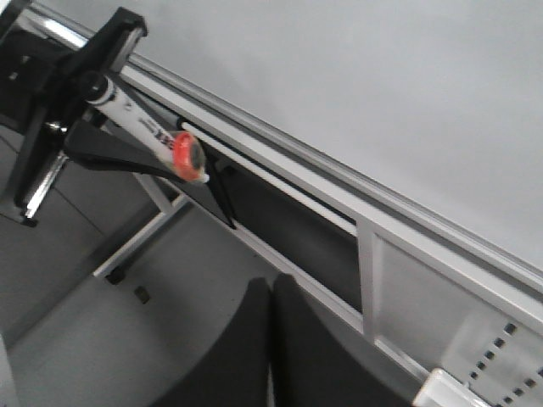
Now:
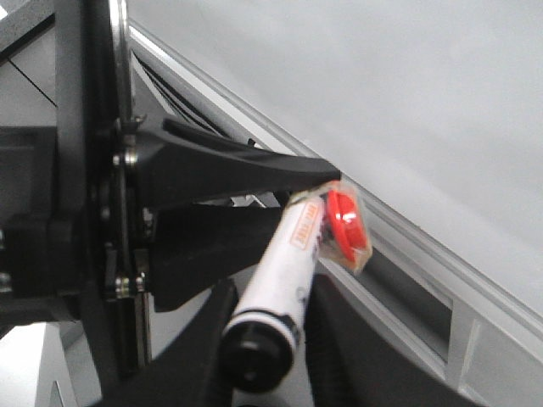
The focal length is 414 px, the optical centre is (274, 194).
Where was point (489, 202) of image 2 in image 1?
[365, 103]
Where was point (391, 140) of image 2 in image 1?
[295, 70]
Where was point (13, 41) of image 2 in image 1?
out of view
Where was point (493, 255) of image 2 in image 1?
[374, 156]
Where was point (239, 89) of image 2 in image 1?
[167, 60]
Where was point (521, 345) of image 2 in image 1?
[404, 240]
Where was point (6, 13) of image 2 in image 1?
out of view
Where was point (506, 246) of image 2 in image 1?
[380, 141]
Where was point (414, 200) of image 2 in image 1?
[317, 126]
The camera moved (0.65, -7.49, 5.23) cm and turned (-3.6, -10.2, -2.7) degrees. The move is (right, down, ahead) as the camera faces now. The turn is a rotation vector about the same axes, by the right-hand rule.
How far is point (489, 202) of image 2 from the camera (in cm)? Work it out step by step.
Same point in image 1: (365, 103)
Lens distortion: small
With the camera's turn undone = (365, 103) rotated by (3.6, 10.2, 2.7) degrees = (454, 76)
Parallax in y = 76 - 202 = -126 px
Pixels from centre = 76 - 194 = -118 px
Depth = (focal length × move down - pixels from centre × move ahead) / parallax = (414 × (-7.49) - (-118) × 5.23) / (-126) = (-3100.86 - (-617.14)) / (-126) = -2483.72 / (-126) = 19.7 cm
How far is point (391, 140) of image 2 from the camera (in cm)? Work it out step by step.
Same point in image 1: (295, 70)
Lens distortion: small
With the camera's turn undone = (295, 70) rotated by (3.6, 10.2, 2.7) degrees = (378, 40)
Parallax in y = 40 - 140 = -100 px
Pixels from centre = 40 - 194 = -154 px
Depth = (focal length × move down - pixels from centre × move ahead) / parallax = (414 × (-7.49) - (-154) × 5.23) / (-100) = (-3100.86 - (-805.42)) / (-100) = -2295.44 / (-100) = 23.0 cm
